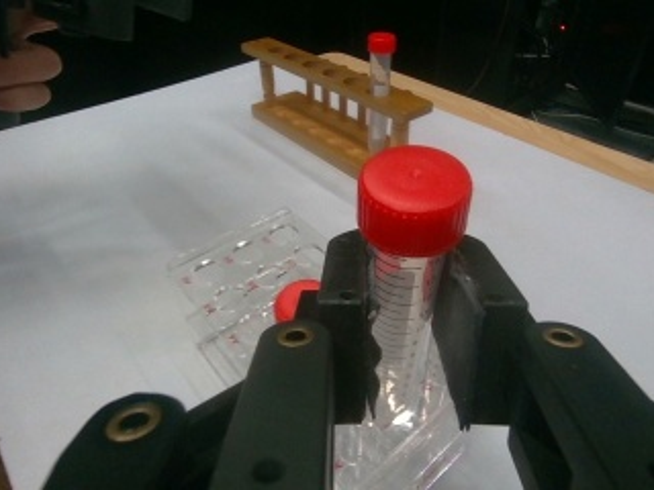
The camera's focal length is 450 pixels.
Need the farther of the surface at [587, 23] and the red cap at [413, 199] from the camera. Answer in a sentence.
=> Of the surface at [587, 23] and the red cap at [413, 199], the one with the larger depth is the surface at [587, 23].
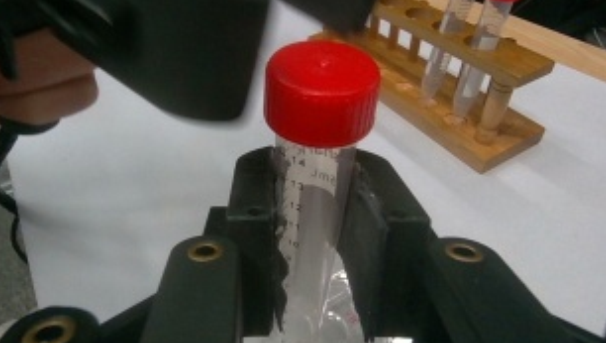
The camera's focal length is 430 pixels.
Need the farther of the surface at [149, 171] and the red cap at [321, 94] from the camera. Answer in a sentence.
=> Of the surface at [149, 171] and the red cap at [321, 94], the one with the larger depth is the surface at [149, 171].
